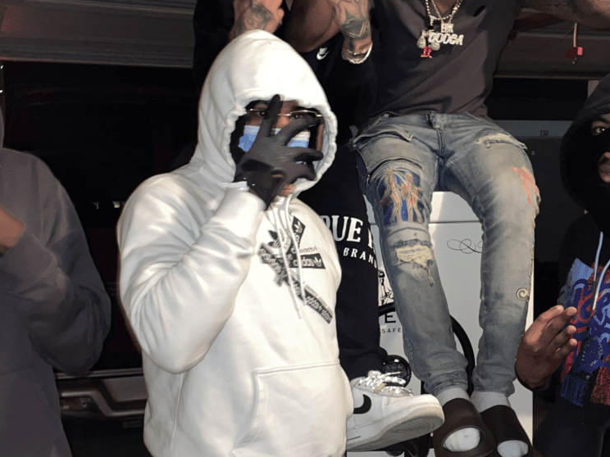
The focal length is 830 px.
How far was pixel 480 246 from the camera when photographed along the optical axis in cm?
277

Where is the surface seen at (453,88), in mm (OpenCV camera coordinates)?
(475, -449, 2613)

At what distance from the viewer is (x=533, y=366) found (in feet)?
7.88

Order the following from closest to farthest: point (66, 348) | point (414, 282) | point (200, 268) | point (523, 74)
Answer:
1. point (200, 268)
2. point (66, 348)
3. point (414, 282)
4. point (523, 74)

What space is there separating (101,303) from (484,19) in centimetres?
148

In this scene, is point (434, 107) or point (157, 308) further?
point (434, 107)

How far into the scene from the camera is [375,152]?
8.23ft

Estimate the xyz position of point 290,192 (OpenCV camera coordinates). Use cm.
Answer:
(-3, -8, 193)

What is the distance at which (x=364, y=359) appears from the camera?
2.32m

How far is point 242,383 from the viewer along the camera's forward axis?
1.78 meters

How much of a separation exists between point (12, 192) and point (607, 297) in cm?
160

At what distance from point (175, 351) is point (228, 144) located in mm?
480

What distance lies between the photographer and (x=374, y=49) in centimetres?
249

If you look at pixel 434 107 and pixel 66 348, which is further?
pixel 434 107

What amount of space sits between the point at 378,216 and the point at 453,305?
0.52 metres

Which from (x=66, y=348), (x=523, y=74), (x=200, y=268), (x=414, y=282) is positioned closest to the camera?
(x=200, y=268)

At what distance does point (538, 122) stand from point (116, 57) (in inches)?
167

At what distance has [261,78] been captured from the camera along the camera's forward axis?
1844 millimetres

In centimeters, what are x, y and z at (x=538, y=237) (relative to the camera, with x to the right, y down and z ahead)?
(221, 8, 778)

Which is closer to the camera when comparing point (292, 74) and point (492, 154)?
point (292, 74)

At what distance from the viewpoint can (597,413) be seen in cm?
227

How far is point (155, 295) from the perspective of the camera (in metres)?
1.68

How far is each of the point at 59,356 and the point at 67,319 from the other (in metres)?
0.11
